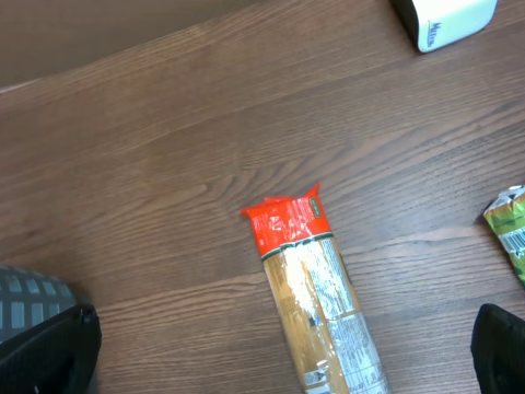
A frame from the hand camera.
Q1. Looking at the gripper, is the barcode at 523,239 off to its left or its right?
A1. Right

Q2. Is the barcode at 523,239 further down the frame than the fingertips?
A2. No

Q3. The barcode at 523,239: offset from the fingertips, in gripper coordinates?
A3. 8.6 in right; 3.9 in down; 7.8 in forward

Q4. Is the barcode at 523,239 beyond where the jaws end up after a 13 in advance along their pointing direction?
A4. No

